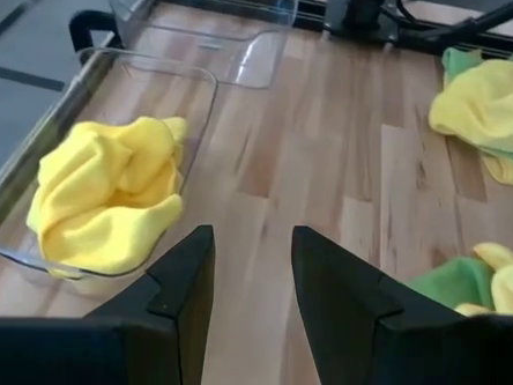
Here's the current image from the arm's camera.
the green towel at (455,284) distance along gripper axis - 9in
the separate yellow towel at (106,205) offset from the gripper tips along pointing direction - 9in
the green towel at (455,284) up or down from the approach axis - down
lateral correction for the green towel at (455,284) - 9in right
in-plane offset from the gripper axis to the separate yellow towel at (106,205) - 5in left / 3in down
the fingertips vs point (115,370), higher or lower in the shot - higher
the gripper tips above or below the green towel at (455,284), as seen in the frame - above
